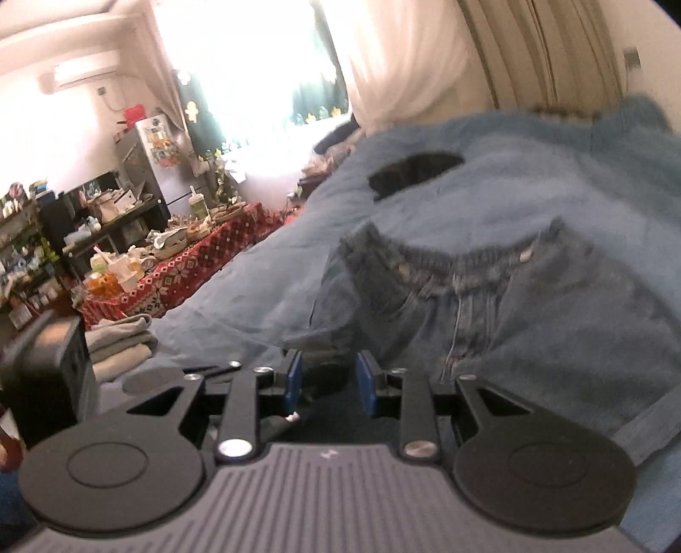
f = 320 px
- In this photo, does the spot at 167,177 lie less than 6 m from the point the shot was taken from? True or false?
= True.
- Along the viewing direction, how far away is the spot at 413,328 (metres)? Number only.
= 0.355
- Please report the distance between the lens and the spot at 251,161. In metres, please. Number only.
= 2.449
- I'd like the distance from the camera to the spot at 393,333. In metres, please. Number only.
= 0.355
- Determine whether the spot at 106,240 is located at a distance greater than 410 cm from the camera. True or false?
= False.
